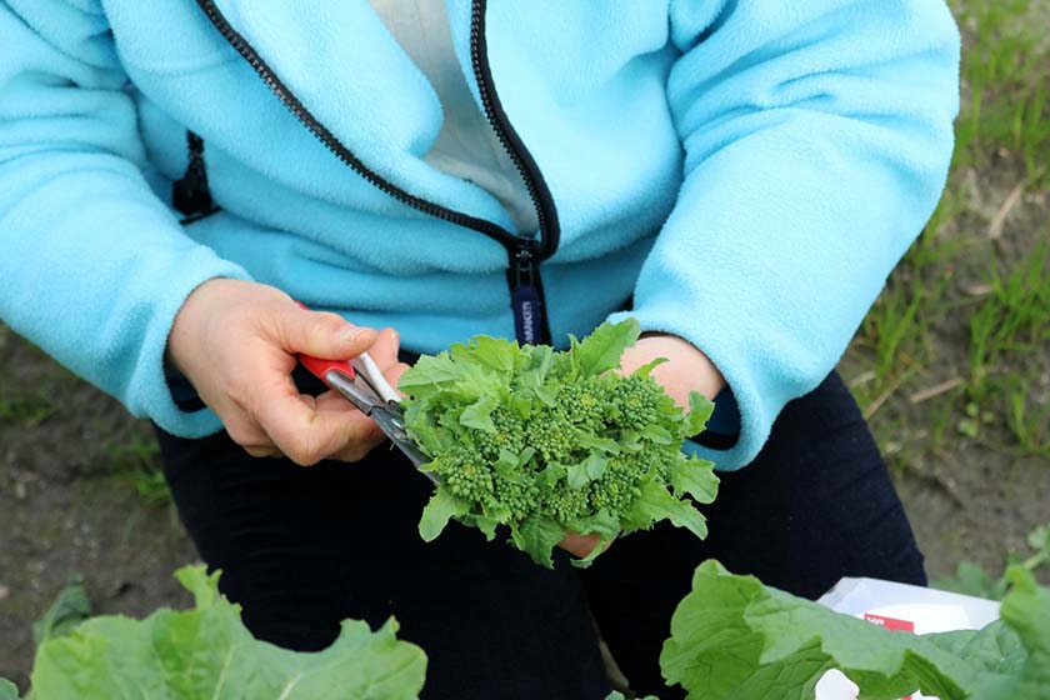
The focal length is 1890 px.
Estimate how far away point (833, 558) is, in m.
1.011
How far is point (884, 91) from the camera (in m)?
0.996
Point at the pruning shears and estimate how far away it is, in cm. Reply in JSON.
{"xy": [369, 399], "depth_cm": 88.5}
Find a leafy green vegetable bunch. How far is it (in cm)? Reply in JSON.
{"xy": [554, 441], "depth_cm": 81.8}
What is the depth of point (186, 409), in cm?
101.6
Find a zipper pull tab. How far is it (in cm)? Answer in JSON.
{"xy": [528, 298], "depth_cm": 102.4}
